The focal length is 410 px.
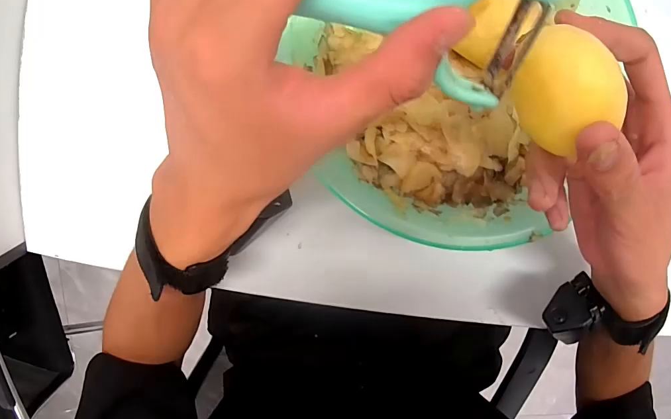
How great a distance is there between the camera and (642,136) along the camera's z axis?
0.505 ft

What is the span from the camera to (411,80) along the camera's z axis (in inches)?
4.90

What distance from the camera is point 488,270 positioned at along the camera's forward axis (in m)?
0.312

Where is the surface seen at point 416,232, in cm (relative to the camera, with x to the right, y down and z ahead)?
(4.6, 1.2, 22.6)

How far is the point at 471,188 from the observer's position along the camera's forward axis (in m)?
0.246

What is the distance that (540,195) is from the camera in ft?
0.531

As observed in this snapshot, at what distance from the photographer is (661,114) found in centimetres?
14.1

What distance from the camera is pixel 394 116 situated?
0.246 metres

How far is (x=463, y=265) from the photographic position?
31.1cm

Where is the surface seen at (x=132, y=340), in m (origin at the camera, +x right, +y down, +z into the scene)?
(-0.156, 0.099, 0.273)

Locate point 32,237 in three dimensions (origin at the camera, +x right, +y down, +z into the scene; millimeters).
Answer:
(-293, 22, 314)

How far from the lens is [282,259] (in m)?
0.315

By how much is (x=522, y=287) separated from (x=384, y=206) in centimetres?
17.5
